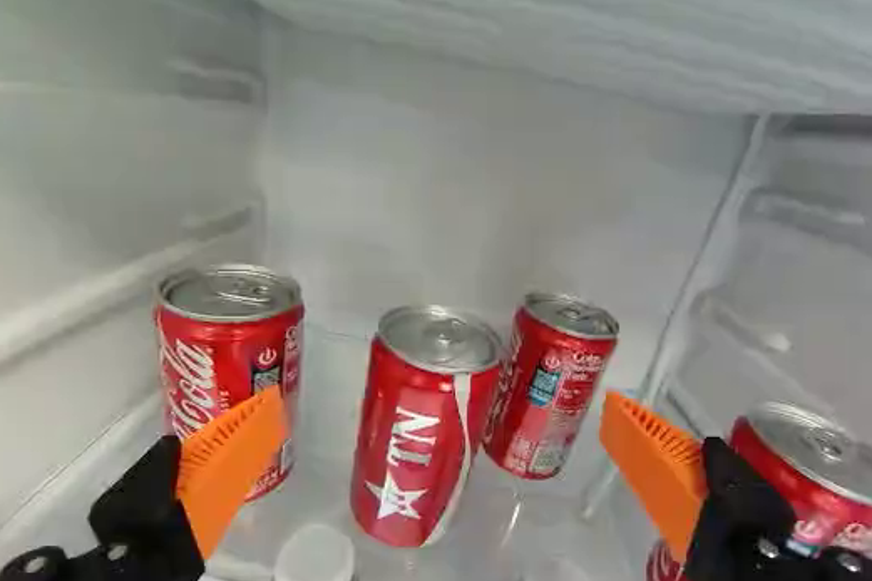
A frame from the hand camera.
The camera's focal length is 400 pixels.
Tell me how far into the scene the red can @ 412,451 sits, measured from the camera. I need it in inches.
6.4

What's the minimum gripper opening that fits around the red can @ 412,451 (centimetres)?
5.2

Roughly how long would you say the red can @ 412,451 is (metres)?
0.113

